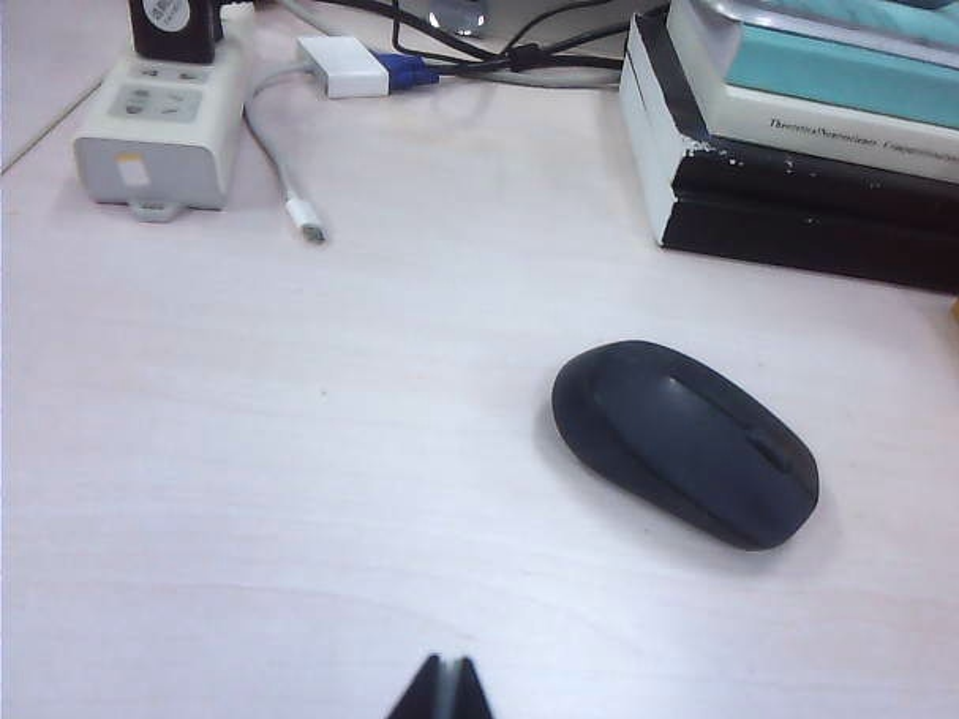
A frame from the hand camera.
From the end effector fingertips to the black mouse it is 5.7 inches.
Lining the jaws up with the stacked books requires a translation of 6.2 inches right and 0.3 inches up.
